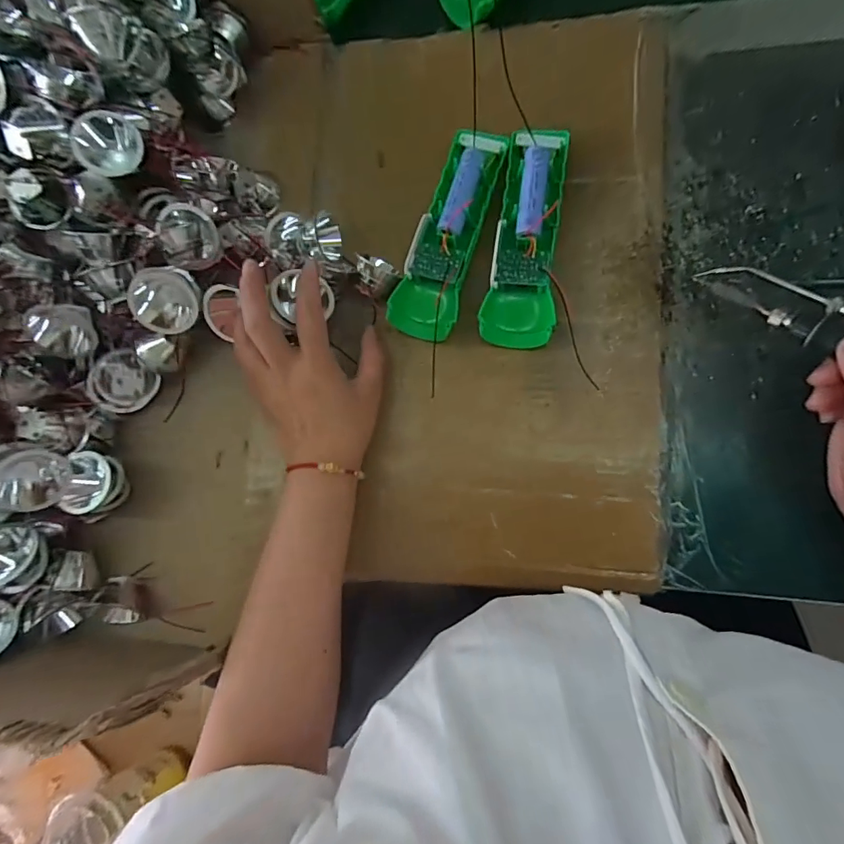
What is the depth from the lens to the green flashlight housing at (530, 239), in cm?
32.7
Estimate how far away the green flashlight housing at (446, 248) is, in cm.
33.9
